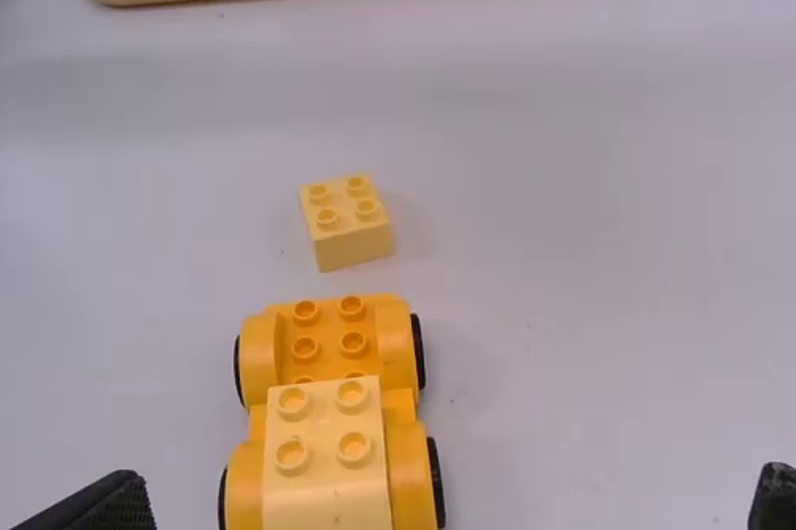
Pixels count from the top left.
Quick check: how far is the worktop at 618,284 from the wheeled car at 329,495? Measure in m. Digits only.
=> 0.149
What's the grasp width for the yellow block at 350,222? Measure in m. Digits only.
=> 0.032
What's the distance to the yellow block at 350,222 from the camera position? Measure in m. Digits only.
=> 0.254
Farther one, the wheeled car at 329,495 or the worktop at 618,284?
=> worktop
